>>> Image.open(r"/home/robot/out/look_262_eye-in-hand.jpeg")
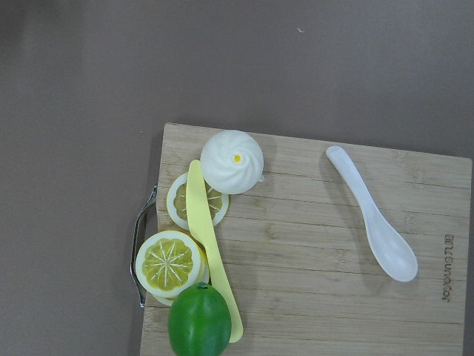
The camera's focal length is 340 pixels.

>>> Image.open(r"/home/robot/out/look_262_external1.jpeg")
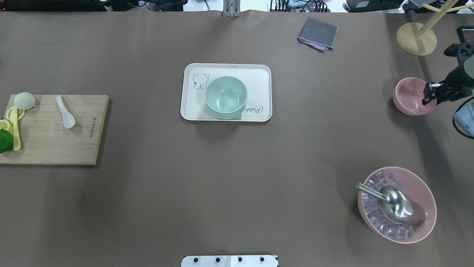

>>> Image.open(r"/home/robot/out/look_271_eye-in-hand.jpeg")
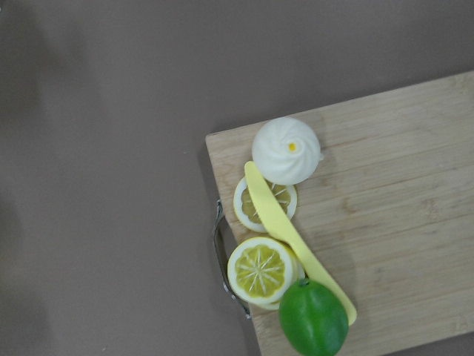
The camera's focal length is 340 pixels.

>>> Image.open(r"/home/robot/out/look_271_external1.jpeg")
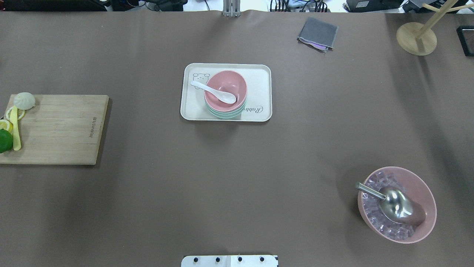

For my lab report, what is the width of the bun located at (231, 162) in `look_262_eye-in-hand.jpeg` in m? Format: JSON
{"answer_m": 0.058}
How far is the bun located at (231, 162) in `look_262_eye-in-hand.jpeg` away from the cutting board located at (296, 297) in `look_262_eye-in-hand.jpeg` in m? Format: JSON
{"answer_m": 0.152}
